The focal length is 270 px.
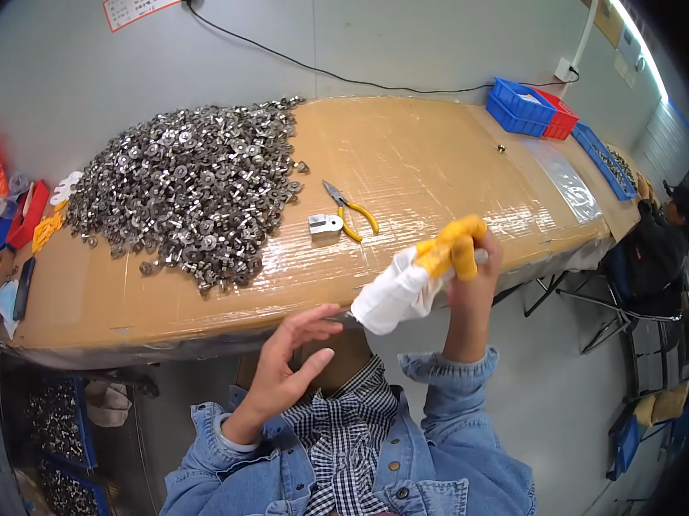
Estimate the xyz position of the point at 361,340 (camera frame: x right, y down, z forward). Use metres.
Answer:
(0.039, 0.175, 0.545)

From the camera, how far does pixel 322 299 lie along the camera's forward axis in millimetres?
345

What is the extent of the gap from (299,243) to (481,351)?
0.29 metres

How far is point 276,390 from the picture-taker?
0.25m

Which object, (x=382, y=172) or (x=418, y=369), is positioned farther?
(x=382, y=172)

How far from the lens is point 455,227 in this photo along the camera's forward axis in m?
0.22

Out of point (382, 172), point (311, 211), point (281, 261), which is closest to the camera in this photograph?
point (281, 261)

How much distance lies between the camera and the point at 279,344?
0.839ft

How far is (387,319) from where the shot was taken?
10.70 inches

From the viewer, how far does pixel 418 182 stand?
1.462 ft

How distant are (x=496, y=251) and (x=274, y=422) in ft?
1.35

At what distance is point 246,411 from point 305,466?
3.94 inches

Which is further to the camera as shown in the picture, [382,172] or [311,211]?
[382,172]

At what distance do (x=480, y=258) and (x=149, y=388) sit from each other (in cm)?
115.4

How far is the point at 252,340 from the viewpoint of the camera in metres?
0.34

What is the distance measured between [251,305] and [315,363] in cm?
12.2

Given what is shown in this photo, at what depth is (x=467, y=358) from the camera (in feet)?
0.95

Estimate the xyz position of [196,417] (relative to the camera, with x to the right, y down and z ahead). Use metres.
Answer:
(-0.213, 0.239, 0.296)

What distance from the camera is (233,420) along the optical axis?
26.5 centimetres

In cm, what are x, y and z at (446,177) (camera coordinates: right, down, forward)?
(19.4, -15.1, 46.1)

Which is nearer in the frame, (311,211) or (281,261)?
(281,261)

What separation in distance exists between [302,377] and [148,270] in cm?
28.0

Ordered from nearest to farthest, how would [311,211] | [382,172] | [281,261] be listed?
[281,261], [311,211], [382,172]
